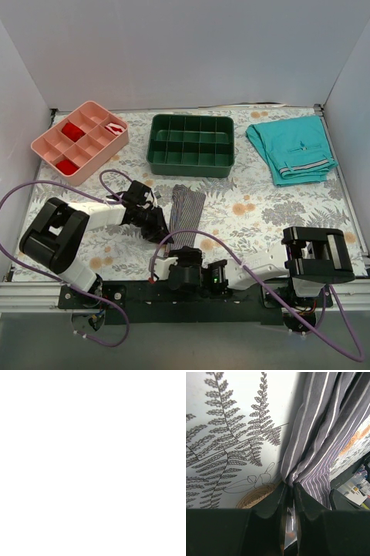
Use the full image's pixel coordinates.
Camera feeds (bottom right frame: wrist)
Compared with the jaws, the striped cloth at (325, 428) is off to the right.
